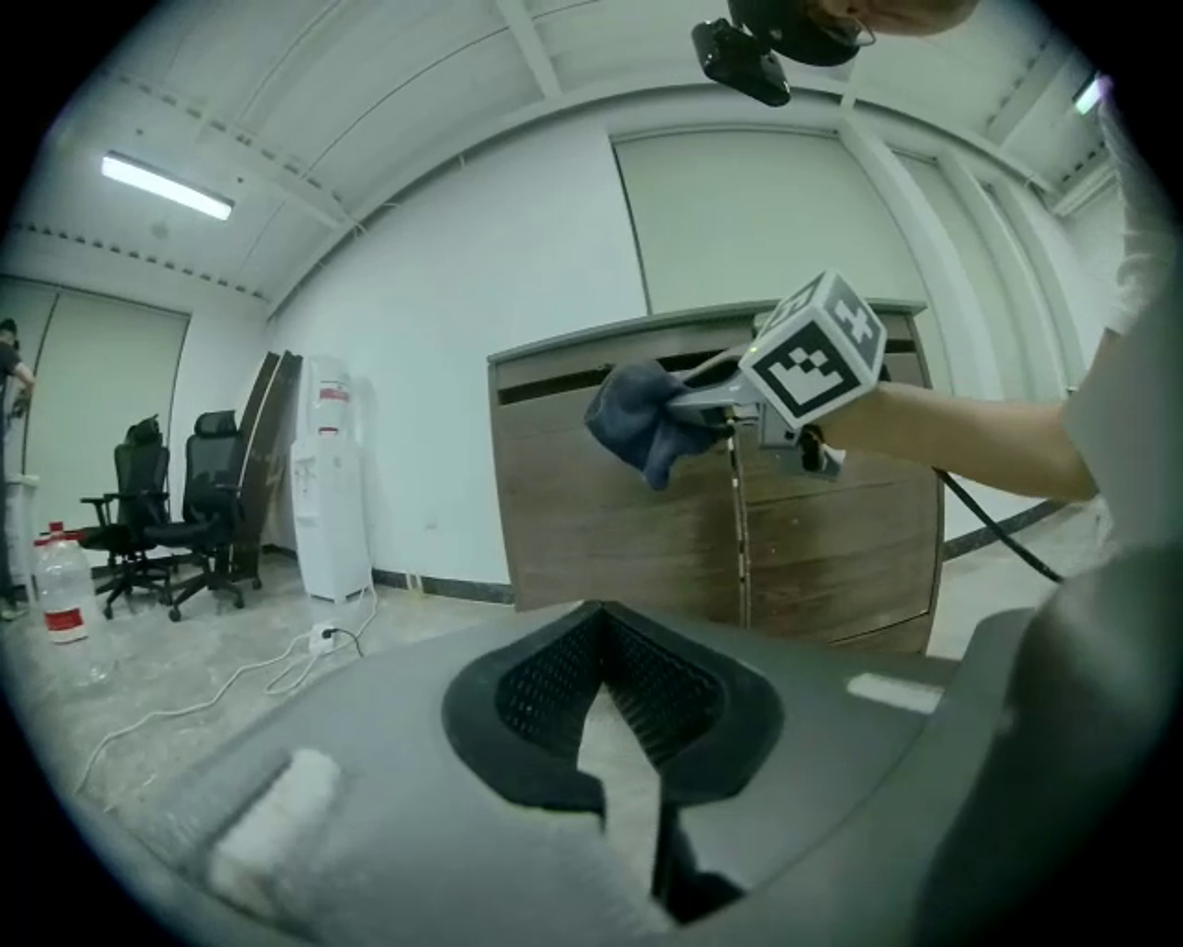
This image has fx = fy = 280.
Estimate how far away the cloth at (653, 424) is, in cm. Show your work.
True size ~ 10.9 cm
Edge pixels: (606, 377), (684, 455)
Size in pixels = sqrt((684 - 606)**2 + (455 - 377)**2) = 110 px
Depth = focal length * true size / size in pixels = 280 * 10.9 / 110 = 27.7 cm
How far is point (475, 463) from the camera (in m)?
1.124
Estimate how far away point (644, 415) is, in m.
0.266
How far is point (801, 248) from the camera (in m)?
0.907
